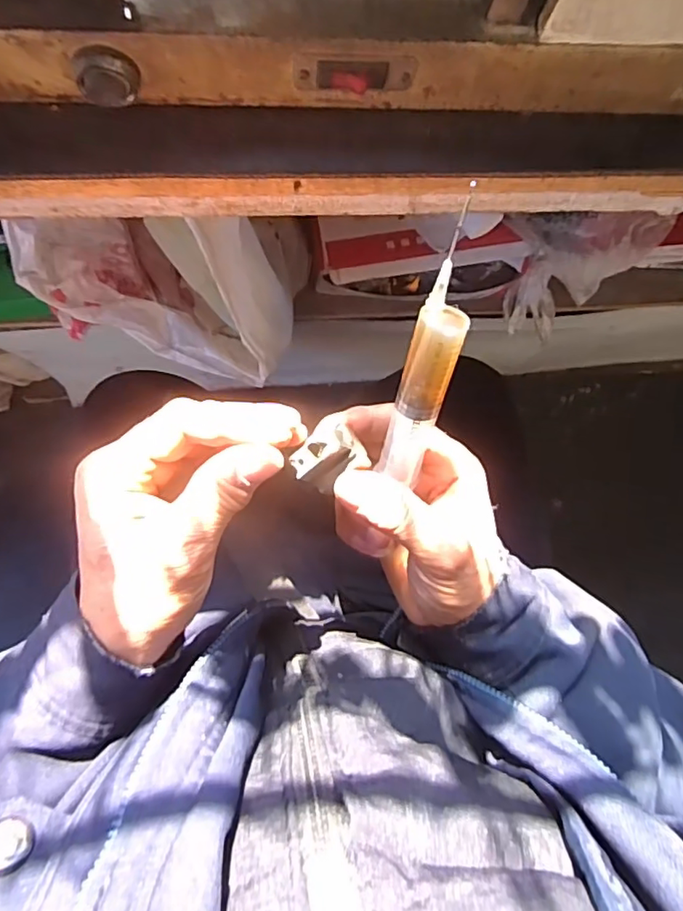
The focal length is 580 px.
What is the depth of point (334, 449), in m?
0.264
